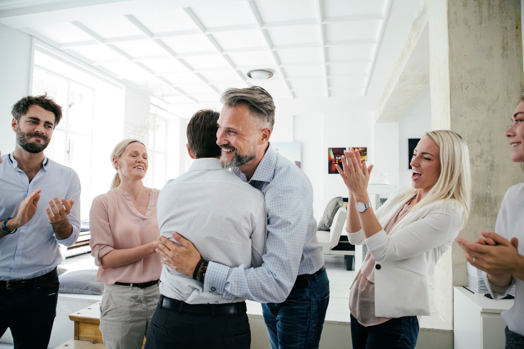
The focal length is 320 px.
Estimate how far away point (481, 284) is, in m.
2.240
